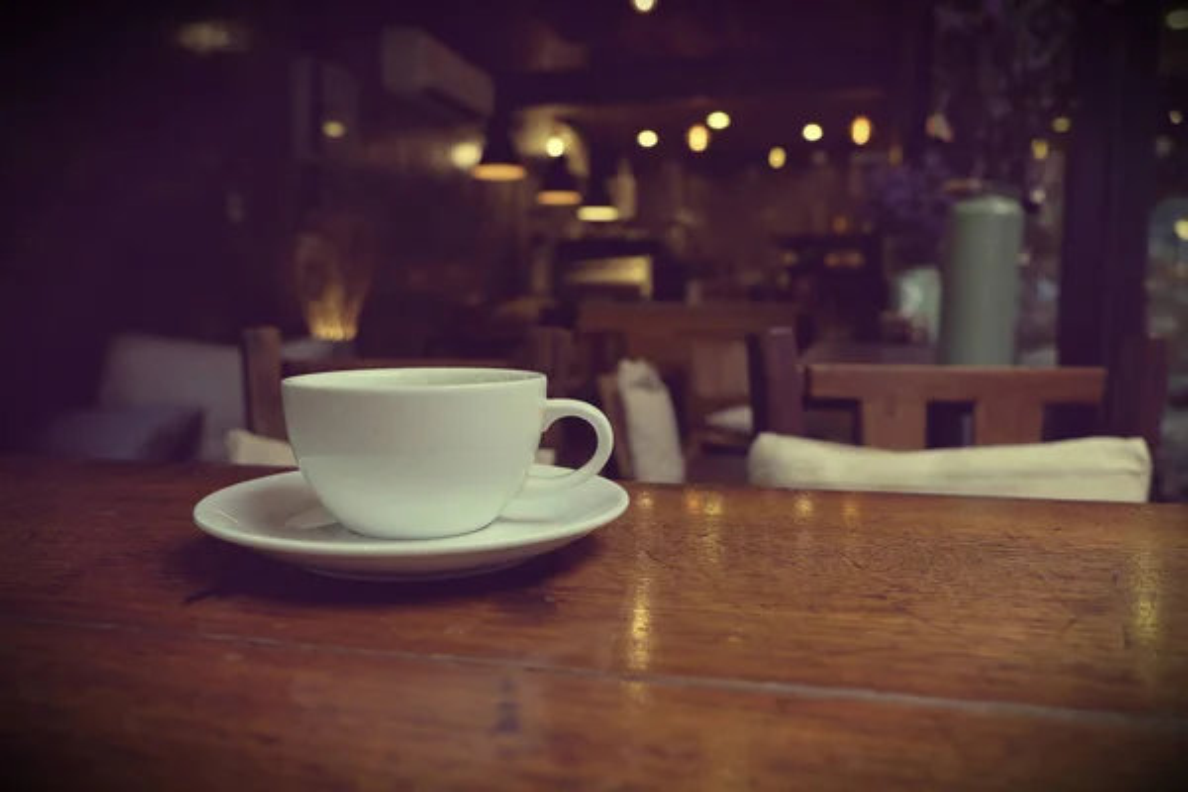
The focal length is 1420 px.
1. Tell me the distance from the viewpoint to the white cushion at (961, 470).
135.6 centimeters
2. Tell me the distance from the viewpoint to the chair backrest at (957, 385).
166.2 centimeters
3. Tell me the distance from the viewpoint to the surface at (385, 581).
94.5 centimeters
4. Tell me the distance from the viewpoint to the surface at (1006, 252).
213.4 centimeters
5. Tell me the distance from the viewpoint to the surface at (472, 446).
93.9 centimeters
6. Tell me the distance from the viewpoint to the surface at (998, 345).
215.6 centimeters
